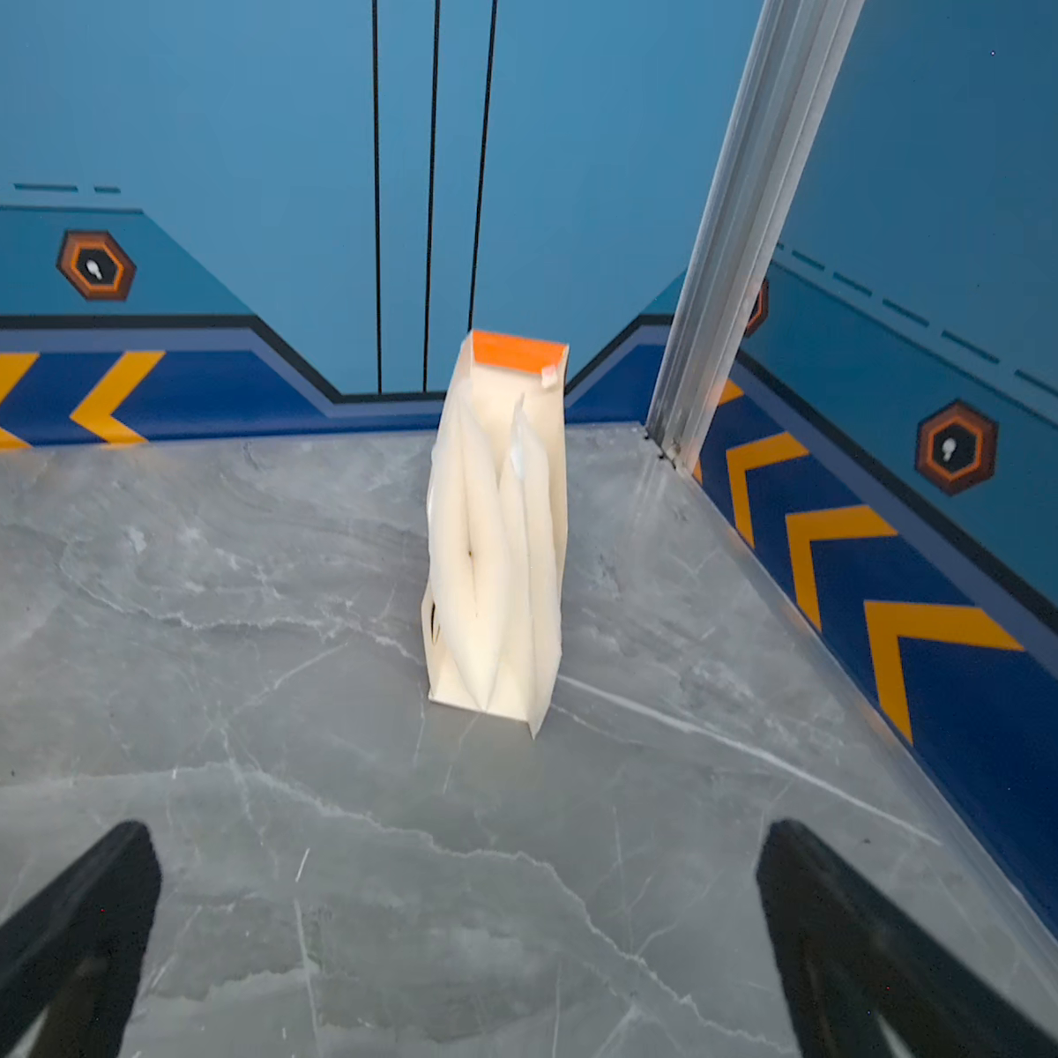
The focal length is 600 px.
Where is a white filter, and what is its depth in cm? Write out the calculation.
Position in the image: (496, 475)
Opposite edges: (429, 528), (566, 535)
Size in the image = √((566 − 429)² + (535 − 528)²) = 137 px
True size ≈ 6.2 cm
Depth = focal length × true size ÷ size in the image = 600 × 6.2 ÷ 137 = 27.2 cm
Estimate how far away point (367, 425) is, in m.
0.510
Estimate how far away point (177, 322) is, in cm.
43.1
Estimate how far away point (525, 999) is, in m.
0.211
